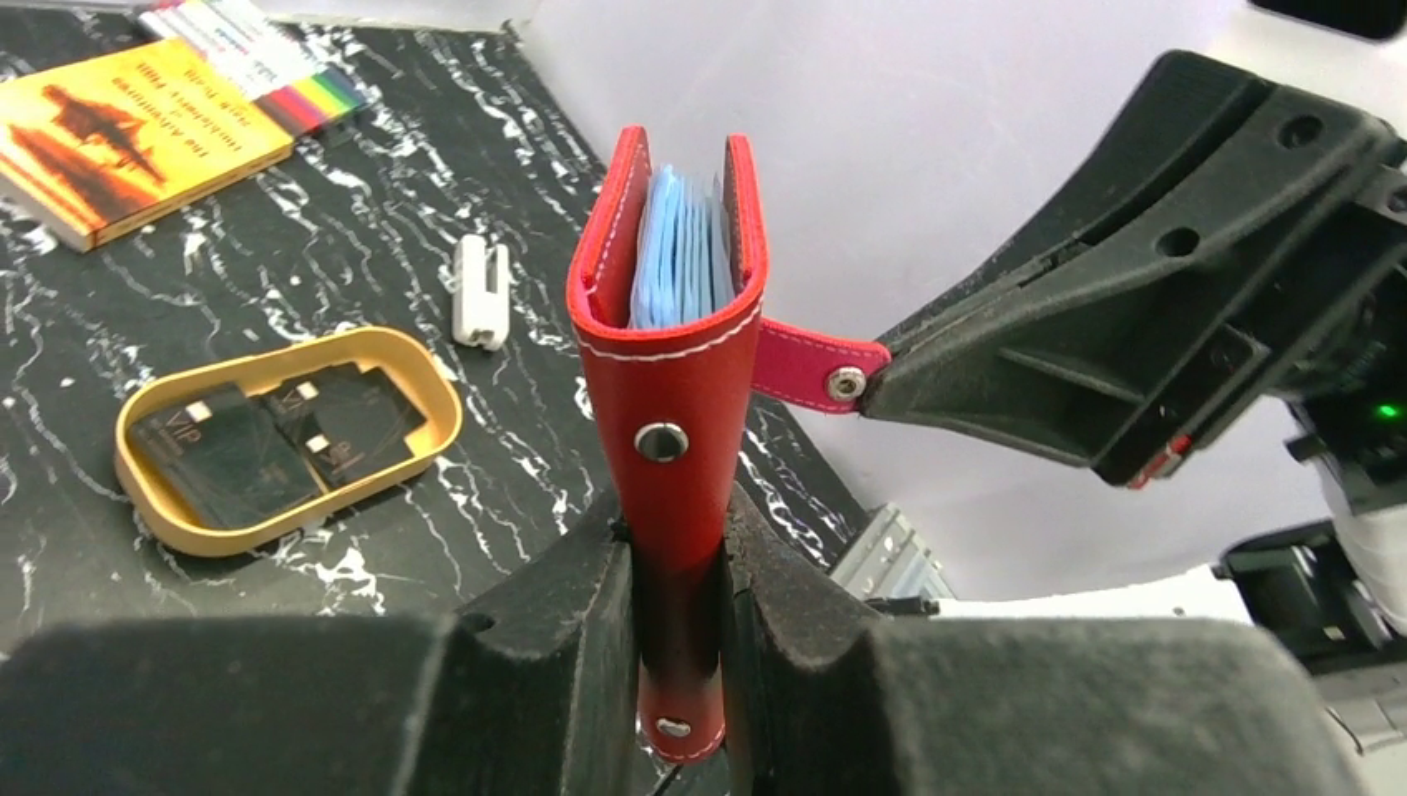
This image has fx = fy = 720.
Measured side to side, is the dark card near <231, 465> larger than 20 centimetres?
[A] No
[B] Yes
[A] No

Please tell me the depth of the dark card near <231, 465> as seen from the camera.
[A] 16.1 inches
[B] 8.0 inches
[A] 16.1 inches

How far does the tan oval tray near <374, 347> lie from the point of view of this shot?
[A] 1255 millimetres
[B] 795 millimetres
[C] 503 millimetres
[C] 503 millimetres

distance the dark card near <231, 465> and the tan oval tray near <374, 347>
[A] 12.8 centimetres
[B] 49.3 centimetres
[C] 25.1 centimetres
[A] 12.8 centimetres

